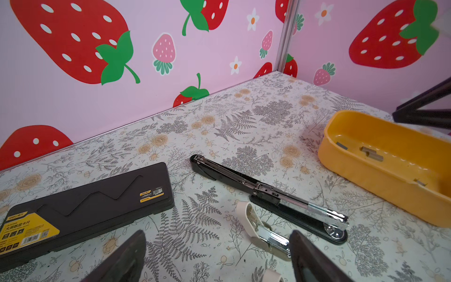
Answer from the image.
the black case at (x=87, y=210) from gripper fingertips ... 0.268 metres
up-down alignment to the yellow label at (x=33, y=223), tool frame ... down by 0.115 metres
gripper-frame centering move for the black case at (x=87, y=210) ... left by 0.210 metres, then down by 0.110 metres
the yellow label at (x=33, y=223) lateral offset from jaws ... left by 0.279 metres
